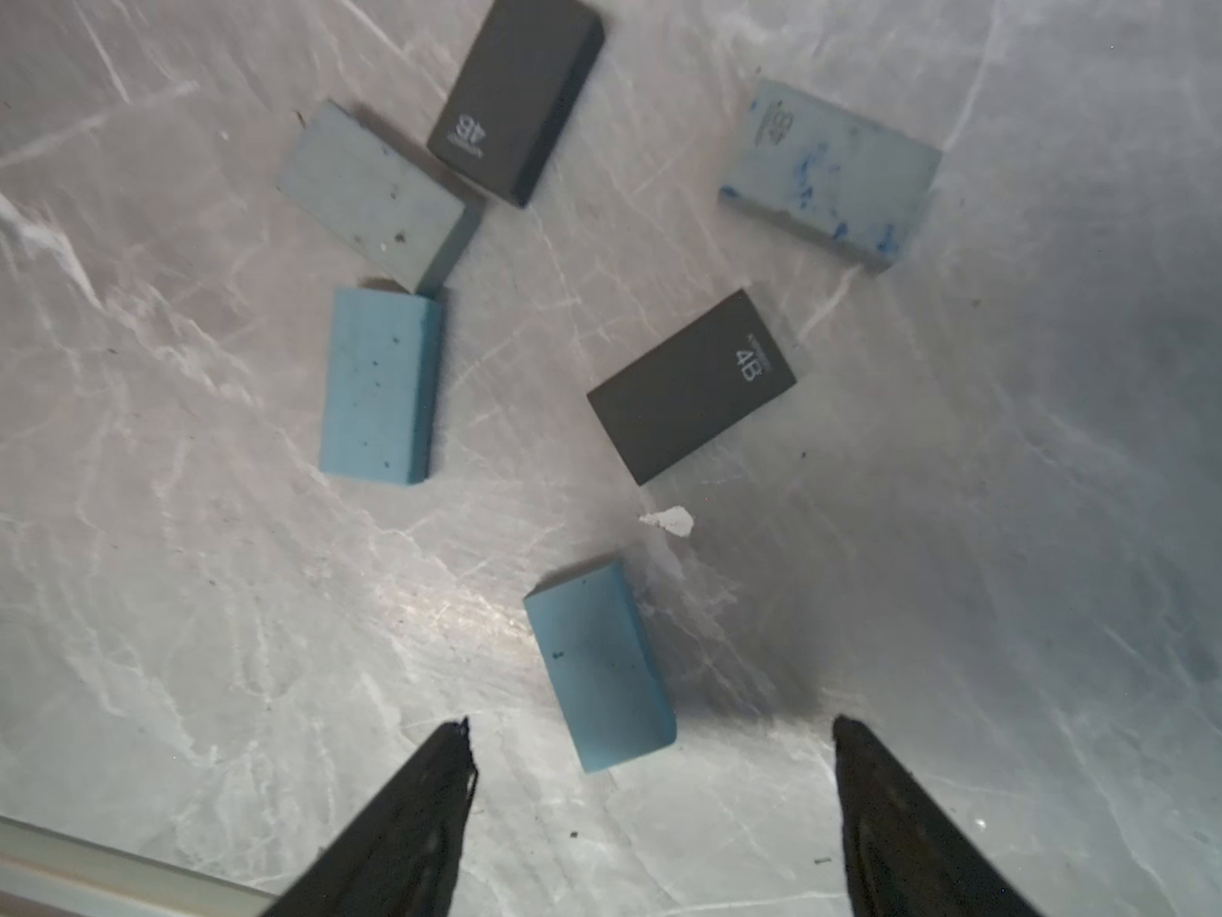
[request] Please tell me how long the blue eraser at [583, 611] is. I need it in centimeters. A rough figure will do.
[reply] roughly 4 centimeters
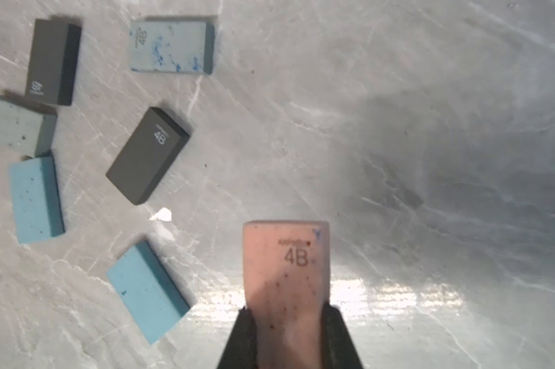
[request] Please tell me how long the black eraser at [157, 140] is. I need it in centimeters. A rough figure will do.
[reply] roughly 5 centimeters
